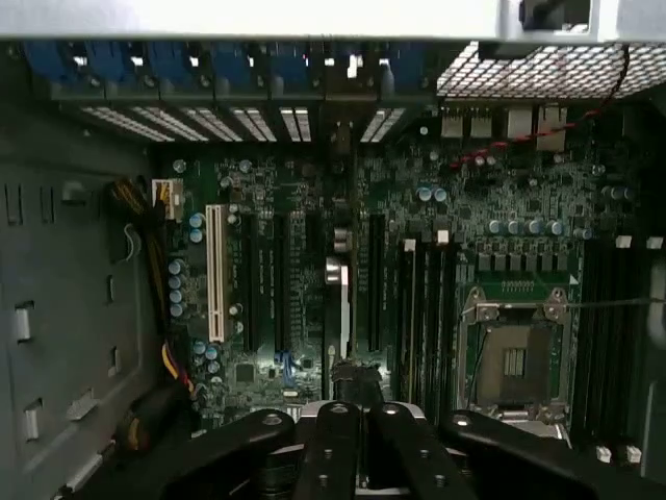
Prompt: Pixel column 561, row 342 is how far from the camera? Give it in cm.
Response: The depth is 27.7 cm.

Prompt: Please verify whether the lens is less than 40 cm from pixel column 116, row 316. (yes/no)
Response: Yes.

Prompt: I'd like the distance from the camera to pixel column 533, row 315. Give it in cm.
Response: Approximately 27.4 cm.

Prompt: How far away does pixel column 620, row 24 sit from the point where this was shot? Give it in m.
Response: Approximately 0.112 m.

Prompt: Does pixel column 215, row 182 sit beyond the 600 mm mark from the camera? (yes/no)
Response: No.

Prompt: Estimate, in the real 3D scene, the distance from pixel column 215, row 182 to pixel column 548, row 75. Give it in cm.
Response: Just about 19.3 cm.

